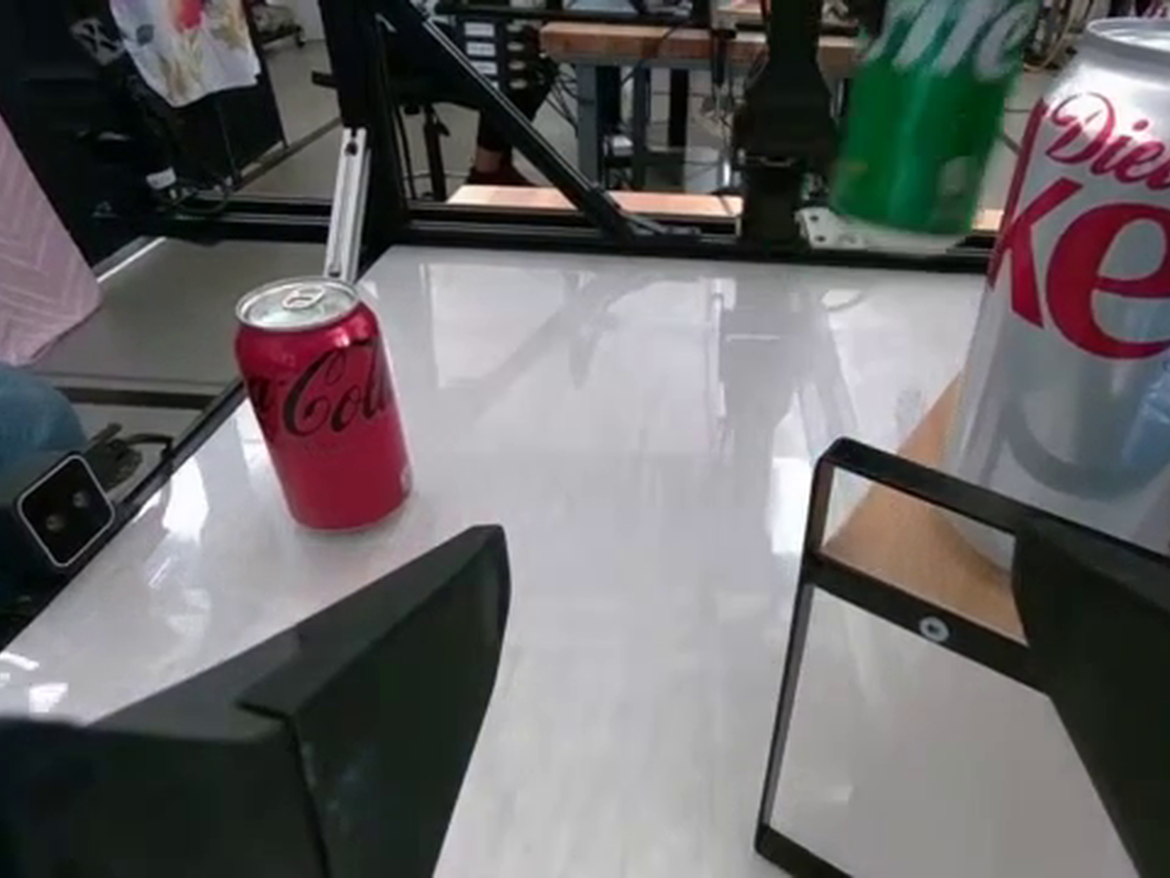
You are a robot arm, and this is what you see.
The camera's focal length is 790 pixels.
To make the red can @ 310,337's bounding box enclose the green can @ 944,57 as well, do you extend it on the right or left side? right
Scanning the image column by column from right to left, which do you reach first, the green can @ 944,57 or the red can @ 310,337? the green can
After turning the picture upside down, would the green can @ 944,57 end up nearer the bottom edge than the red can @ 310,337? yes
If the items were listed from top to bottom as they appear in the image, would the red can @ 310,337 come before the green can @ 944,57? no
